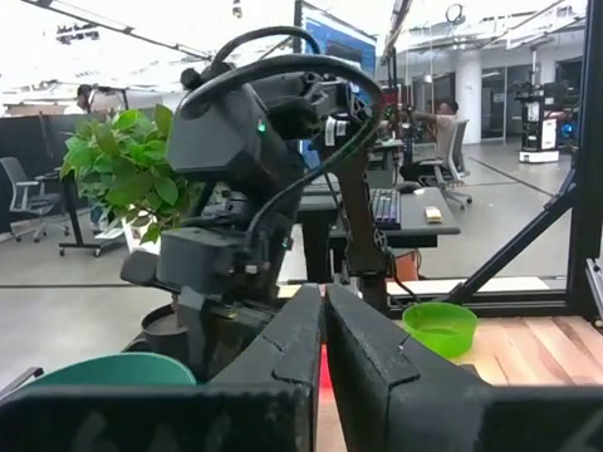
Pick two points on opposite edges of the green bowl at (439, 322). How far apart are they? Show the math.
True size ~ 11.1 cm
Opposite edges: (404, 316), (472, 338)
Size in the image = sqrt((472 - 404)**2 + (338 - 316)**2) = 71 px
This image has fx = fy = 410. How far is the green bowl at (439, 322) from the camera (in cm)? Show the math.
Distance = focal length * true size / size in the image = 410 * 11.1 / 71 = 64.1 cm
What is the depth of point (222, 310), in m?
0.29
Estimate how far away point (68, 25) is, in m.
4.77
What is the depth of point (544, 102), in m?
4.55
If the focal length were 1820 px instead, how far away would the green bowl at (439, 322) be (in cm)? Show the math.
Distance = focal length * true size / size in the image = 1820 * 11.1 / 71 = 284.5 cm
